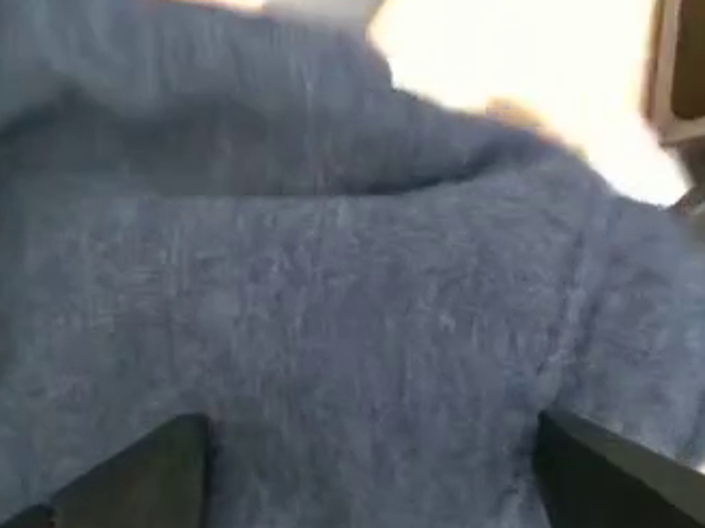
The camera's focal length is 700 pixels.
Seen from the camera, the point at [452, 295] lies at a depth of 10.5 cm.
In this image, the depth of the point at [308, 490] is roughly 10.0 cm.
Relative to the camera, the point at [381, 153] sits at a depth of 11.5 cm.
